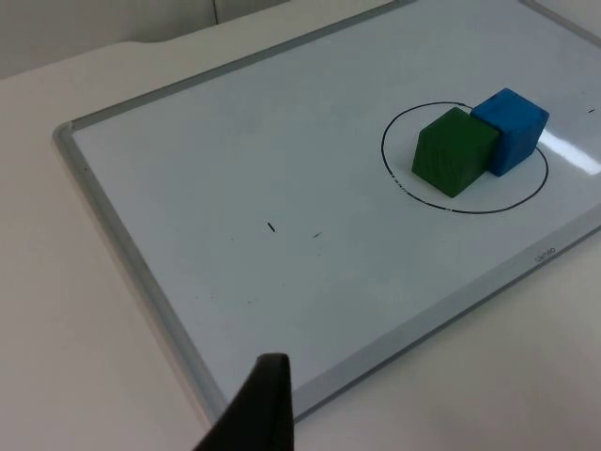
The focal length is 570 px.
depth from camera for the green cube at (455, 151)
19.0 inches
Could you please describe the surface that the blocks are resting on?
They are resting on a white board with a grey frame, which lies on a pale surface.
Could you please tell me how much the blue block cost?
Sorry, the photo can't show that.
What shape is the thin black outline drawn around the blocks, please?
A rough circle or oval.
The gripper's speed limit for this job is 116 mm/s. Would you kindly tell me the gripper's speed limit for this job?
The gripper's speed limit for this job is 116 mm/s.
